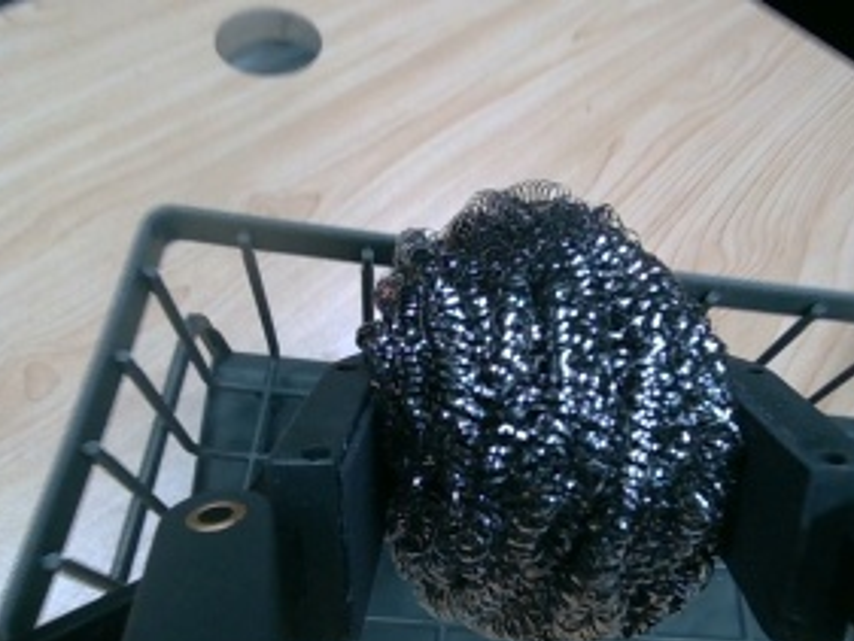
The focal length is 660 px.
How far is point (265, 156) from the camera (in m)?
0.28
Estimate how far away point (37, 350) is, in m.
0.23
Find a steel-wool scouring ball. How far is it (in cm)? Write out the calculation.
Location: (542, 347)
Opposite edges: (383, 440), (726, 388)
Apparent size = √((726 − 383)² + (440 − 388)²) = 347 px
Real size ≈ 4.3 cm
Depth = focal length × real size / apparent size = 660 × 4.3 / 347 = 8.2 cm
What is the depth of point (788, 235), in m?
0.31
